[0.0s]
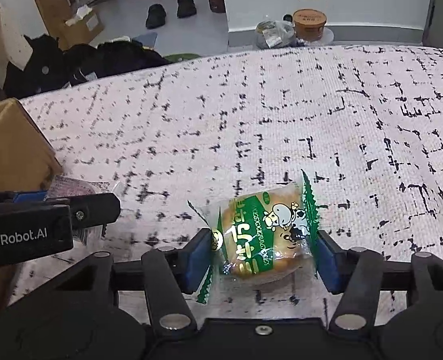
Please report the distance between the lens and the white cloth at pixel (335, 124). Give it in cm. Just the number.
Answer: 23.3
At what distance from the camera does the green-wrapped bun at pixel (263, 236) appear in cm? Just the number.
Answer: 13.6
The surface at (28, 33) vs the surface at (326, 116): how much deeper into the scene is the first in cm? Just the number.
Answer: 105.9
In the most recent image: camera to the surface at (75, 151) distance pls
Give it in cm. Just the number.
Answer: 31.0
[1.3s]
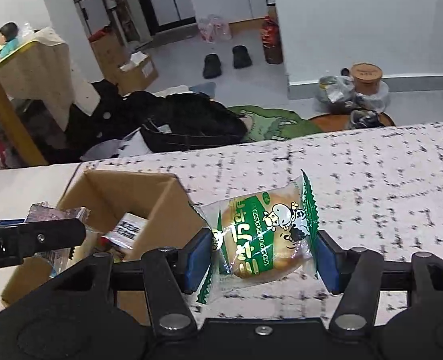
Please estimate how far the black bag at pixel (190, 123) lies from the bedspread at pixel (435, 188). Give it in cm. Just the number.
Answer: 91.6
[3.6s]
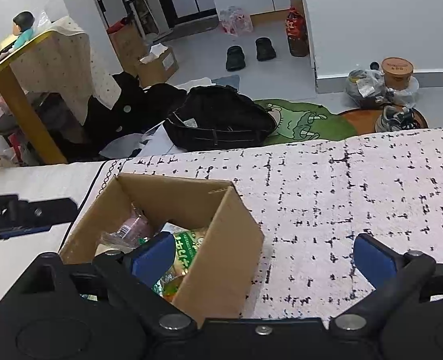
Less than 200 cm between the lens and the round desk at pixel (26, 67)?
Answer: Yes
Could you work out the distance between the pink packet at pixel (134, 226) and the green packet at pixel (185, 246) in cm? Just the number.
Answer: 8.3
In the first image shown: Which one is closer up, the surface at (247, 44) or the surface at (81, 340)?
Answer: surface at (81, 340)
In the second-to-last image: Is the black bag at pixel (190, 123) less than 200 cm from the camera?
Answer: Yes
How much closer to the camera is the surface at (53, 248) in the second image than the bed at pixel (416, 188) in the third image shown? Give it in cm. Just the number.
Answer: 11.7
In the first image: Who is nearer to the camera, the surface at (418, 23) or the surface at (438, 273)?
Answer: surface at (438, 273)
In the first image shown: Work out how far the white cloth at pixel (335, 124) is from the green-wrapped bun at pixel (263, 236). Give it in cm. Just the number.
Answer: 14.2
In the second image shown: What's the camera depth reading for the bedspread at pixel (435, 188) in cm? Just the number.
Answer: 27.7
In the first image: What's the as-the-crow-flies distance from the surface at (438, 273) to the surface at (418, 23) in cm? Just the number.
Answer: 145.8
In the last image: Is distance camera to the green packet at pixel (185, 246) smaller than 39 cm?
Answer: Yes
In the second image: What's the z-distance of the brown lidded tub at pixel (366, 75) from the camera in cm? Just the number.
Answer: 106.7
